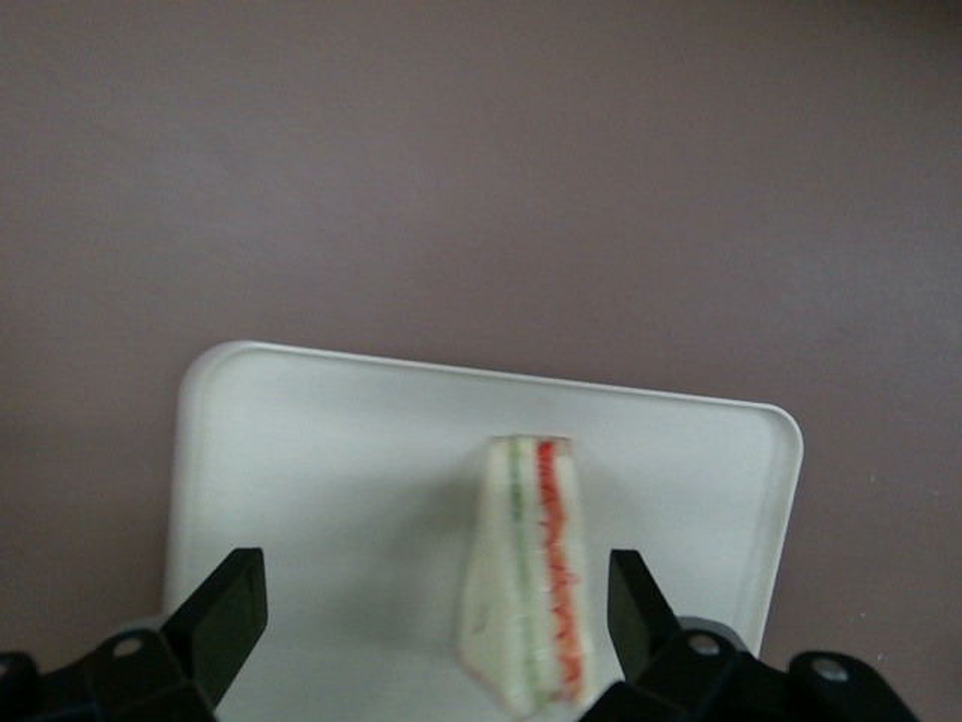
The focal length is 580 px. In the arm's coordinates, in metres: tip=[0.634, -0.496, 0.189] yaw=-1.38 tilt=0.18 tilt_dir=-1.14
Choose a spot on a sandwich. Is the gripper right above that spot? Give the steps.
Sandwich: at (529, 588)
Where the gripper would land: (408, 423)
Offset right in the image ≈ 0.059 m
Offset up in the image ≈ -0.084 m
Image right, in the arm's axes = (cos(yaw), sin(yaw)) = (cos(-1.38), sin(-1.38)) = (0.190, -0.982)
Image up, in the arm's axes = (-sin(yaw), cos(yaw)) = (0.982, 0.190)
Move = offset right * image right + offset up * image up = 0.059 * (0.190, -0.982) + (-0.084) * (0.982, 0.190) = (-0.071, -0.074) m
New position = tip + move = (0.634, -0.496) + (-0.071, -0.074) = (0.563, -0.570) m
Distance to move = sqrt((-0.071)^2 + (-0.074)^2) = 0.103 m
Lined up (within 0.02 m)? 0.103 >= 0.02, so no
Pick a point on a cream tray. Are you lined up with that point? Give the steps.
Cream tray: at (299, 452)
Where the gripper would land: (408, 423)
Offset right in the image ≈ -0.062 m
Offset up in the image ≈ -0.014 m
Image right, in the arm's axes = (cos(yaw), sin(yaw)) = (cos(-1.38), sin(-1.38)) = (0.190, -0.982)
Image up, in the arm's axes = (-sin(yaw), cos(yaw)) = (0.982, 0.190)
Move = offset right * image right + offset up * image up = -0.062 * (0.190, -0.982) + (-0.014) * (0.982, 0.190) = (-0.026, 0.058) m
New position = tip + move = (0.634, -0.496) + (-0.026, 0.058) = (0.608, -0.438) m
Distance to move = sqrt((-0.026)^2 + 0.058^2) = 0.064 m
Lined up (within 0.02 m)? 0.064 >= 0.02, so no
